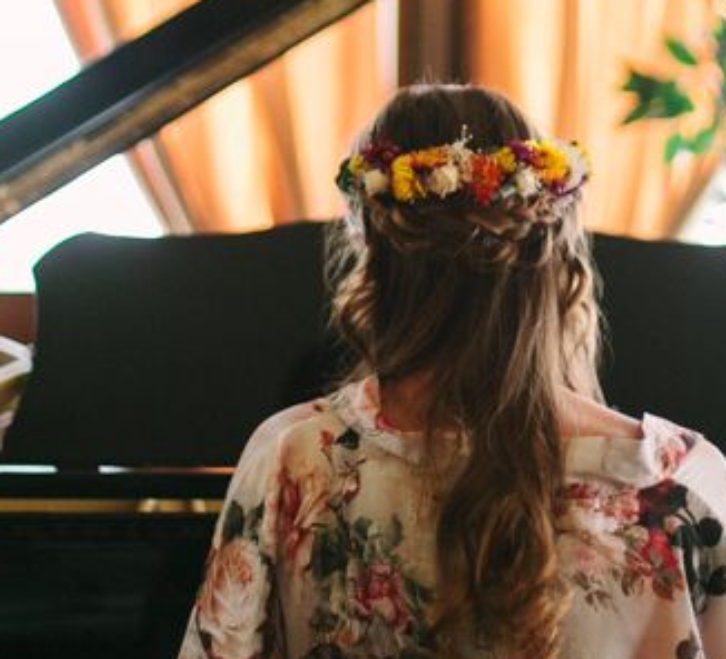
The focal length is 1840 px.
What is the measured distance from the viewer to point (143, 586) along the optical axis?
2227 mm

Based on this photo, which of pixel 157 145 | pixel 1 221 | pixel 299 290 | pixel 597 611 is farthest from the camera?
pixel 157 145

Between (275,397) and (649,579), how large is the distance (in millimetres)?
887

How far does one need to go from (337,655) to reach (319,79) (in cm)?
286

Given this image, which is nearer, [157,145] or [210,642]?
[210,642]

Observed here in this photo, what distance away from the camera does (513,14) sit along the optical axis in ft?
14.6

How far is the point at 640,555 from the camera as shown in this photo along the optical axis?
1.63 meters

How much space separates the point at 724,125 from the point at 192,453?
2241 millimetres

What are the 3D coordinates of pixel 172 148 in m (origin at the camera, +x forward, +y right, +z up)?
(4.33, -0.44, 0.42)

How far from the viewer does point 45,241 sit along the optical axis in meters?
4.48

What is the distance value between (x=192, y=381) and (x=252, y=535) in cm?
77

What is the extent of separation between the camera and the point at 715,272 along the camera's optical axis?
8.24 ft

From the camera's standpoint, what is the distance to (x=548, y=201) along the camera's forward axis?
65.4 inches

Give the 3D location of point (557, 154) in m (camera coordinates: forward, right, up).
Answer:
(1.69, 0.18, 0.16)

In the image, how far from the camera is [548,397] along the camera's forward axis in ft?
5.38

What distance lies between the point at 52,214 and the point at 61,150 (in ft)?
8.35

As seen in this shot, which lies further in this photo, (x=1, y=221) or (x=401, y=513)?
(x=1, y=221)

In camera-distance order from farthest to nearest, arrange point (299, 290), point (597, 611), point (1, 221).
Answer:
point (299, 290) > point (1, 221) > point (597, 611)

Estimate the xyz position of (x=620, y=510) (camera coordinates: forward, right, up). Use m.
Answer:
(1.64, 0.23, -0.16)

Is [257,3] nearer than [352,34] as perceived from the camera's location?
Yes

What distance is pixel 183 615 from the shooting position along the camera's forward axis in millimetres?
2225

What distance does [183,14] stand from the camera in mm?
2112

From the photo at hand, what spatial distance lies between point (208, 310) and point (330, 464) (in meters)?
0.83
